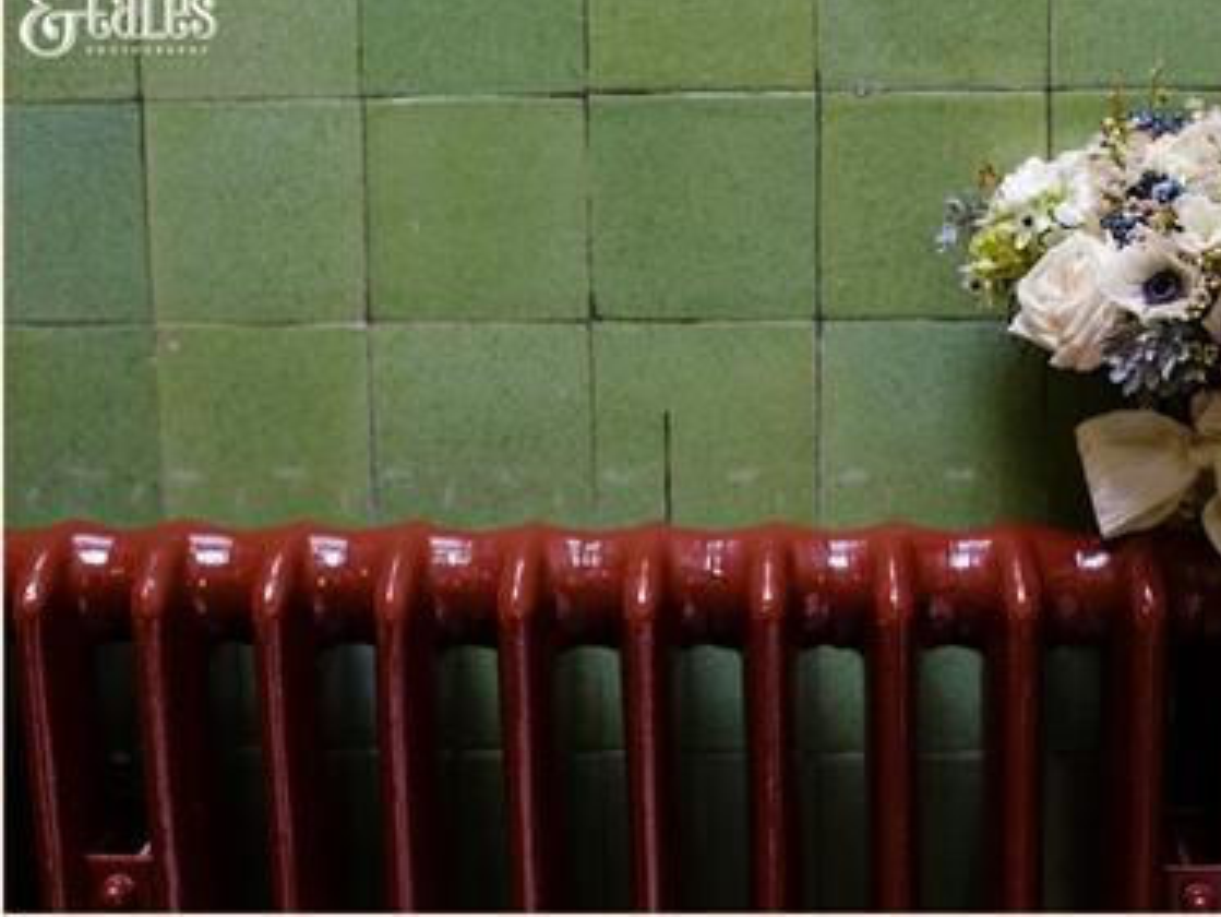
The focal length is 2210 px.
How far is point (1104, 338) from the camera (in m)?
1.337
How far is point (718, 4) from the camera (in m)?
1.485
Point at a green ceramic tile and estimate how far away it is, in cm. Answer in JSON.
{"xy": [928, 424], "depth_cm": 151.4}
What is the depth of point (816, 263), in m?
1.499
